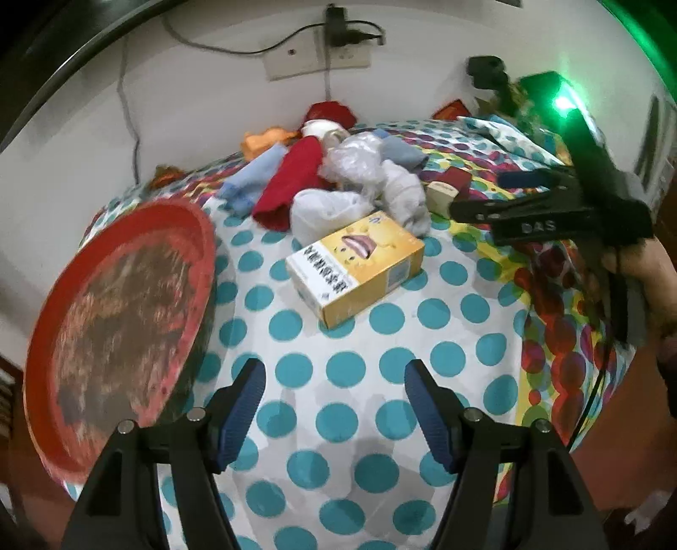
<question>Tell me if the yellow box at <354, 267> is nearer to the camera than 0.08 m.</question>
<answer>no</answer>
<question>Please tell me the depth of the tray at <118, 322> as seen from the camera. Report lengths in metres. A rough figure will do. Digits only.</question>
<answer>0.20</answer>
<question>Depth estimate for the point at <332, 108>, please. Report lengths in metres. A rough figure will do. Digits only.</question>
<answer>0.33</answer>
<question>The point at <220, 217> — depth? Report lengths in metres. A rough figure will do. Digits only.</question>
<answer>0.27</answer>
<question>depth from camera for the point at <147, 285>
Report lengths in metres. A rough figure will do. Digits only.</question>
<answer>0.22</answer>
